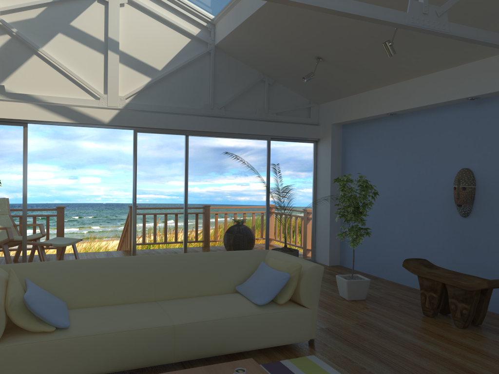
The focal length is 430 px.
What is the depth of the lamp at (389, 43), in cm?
423.9
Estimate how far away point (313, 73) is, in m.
5.450
